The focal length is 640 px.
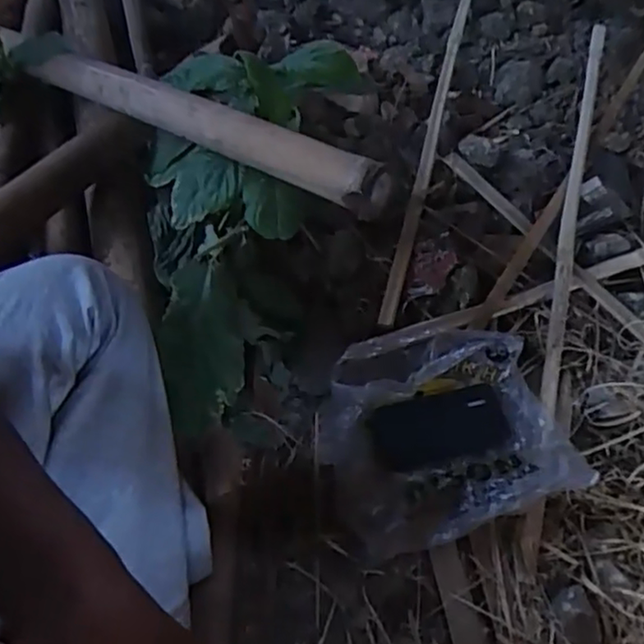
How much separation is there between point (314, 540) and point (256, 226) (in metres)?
0.353

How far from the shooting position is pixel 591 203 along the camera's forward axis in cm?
101.2

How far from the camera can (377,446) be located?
0.782 metres

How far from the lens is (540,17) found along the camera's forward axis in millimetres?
1253

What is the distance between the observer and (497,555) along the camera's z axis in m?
0.720

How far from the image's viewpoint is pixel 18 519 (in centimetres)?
35.4

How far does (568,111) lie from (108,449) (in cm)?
97.1

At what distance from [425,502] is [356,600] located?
131 millimetres

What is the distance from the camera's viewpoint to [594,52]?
114.5cm

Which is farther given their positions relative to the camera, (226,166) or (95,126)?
(95,126)

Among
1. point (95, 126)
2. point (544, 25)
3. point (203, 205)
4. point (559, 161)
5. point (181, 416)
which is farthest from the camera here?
point (544, 25)

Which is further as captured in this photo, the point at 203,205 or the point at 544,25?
the point at 544,25

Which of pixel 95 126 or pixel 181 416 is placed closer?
pixel 181 416

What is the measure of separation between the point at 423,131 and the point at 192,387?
2.127ft

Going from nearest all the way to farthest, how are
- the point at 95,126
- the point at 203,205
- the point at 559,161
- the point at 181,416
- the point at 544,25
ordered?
the point at 181,416 → the point at 203,205 → the point at 95,126 → the point at 559,161 → the point at 544,25

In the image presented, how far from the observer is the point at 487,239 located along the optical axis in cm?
97.6

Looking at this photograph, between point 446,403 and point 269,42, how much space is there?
73.1cm

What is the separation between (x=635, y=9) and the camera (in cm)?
128.4

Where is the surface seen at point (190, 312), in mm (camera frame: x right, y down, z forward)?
(-140, -10, 685)

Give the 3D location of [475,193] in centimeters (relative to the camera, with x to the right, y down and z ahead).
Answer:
(24.9, -20.9, 103.4)

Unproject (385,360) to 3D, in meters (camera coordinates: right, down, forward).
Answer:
(0.084, 0.050, 0.844)

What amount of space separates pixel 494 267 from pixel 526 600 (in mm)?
450

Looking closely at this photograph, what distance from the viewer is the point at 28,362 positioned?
0.509 metres
